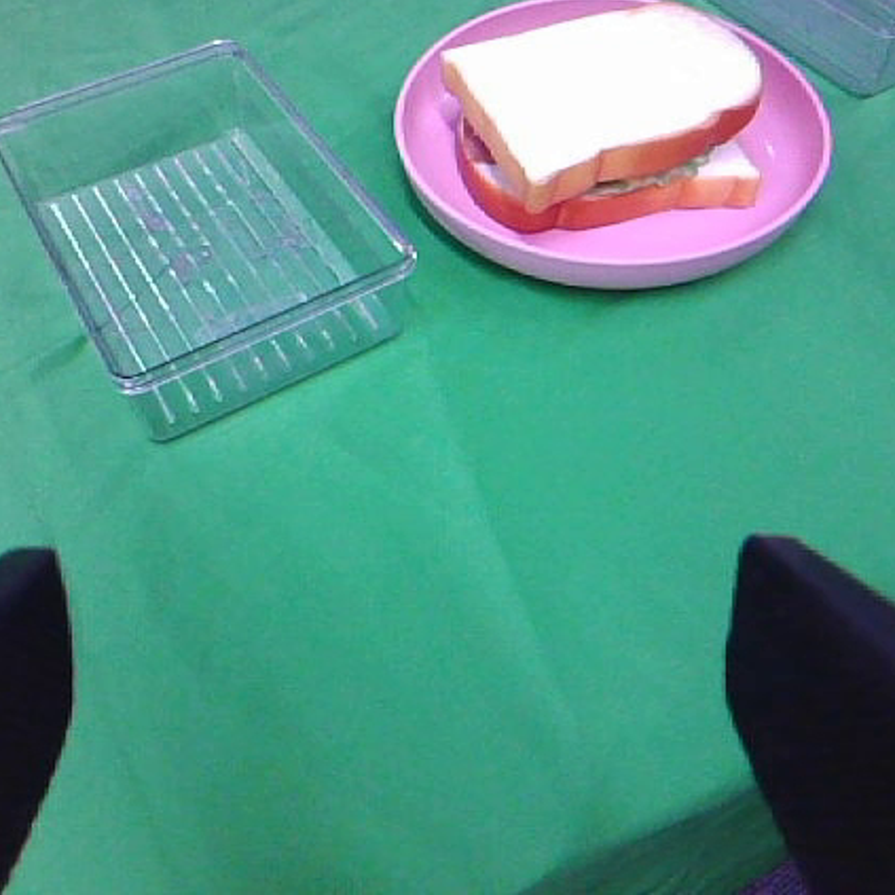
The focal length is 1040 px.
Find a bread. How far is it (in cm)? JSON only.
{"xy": [726, 180], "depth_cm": 50.0}
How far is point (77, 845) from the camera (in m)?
0.335
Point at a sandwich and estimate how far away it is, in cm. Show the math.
Location: (604, 117)
Endpoints: (455, 138), (759, 96)
Size in the image = sqrt((759 - 455)**2 + (138 - 96)**2) = 307 px
Physical size ~ 14.3 cm
Distance = focal length * physical size / size in the image = 1040 * 14.3 / 307 = 48.4 cm
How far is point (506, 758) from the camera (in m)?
0.349
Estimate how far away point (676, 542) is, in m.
0.398
